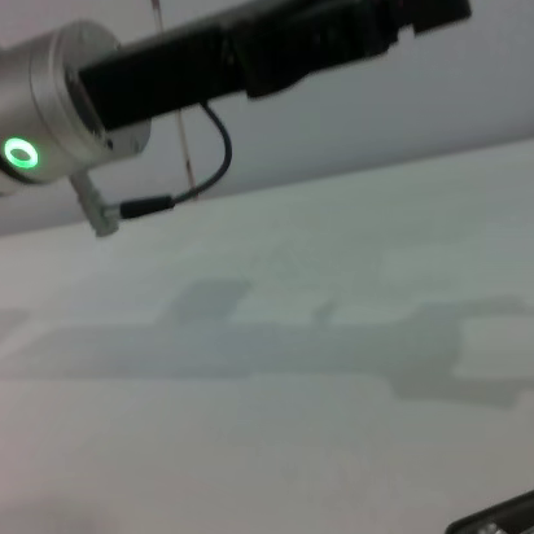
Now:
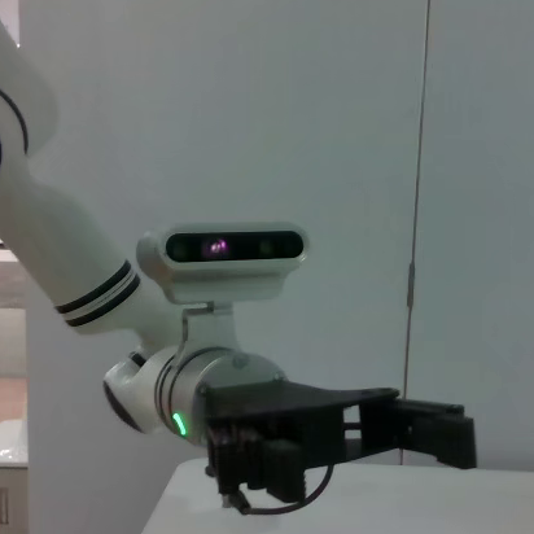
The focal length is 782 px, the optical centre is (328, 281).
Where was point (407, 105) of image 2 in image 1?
out of view
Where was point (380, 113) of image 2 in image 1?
out of view
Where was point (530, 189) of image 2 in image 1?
out of view
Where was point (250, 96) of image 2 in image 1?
out of view
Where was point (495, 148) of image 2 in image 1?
out of view
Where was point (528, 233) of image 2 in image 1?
out of view
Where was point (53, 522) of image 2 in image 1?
out of view
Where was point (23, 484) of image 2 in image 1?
out of view
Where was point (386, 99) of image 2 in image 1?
out of view
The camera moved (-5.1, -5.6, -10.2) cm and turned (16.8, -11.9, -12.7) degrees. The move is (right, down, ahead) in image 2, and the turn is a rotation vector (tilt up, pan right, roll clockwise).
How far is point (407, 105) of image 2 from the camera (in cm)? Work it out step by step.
In image 1: out of view, so can't triangulate
Depth by eye ≈ 75.0 cm
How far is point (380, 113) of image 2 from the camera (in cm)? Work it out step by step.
In image 1: out of view, so can't triangulate
Depth by eye ≈ 75.1 cm
